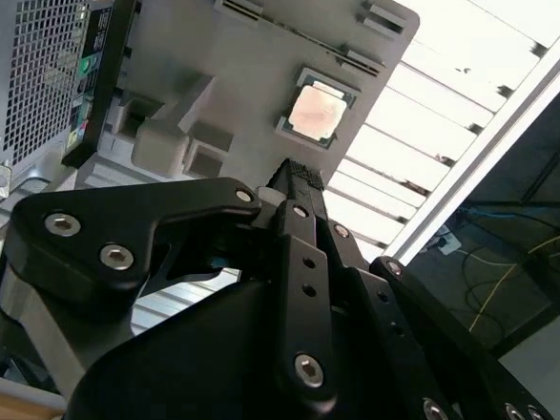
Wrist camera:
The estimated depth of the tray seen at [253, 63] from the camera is 32.7 cm.
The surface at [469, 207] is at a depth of 129.5 cm.
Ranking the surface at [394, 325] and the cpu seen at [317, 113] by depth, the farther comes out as the cpu seen at [317, 113].
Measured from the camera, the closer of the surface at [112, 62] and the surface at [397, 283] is the surface at [397, 283].
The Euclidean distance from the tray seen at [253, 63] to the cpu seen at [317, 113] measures 7.1 cm.
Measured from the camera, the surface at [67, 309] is 7.0 cm away.
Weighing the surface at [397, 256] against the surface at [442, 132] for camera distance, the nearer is the surface at [442, 132].
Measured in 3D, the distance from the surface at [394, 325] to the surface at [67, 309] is 7.0 cm.
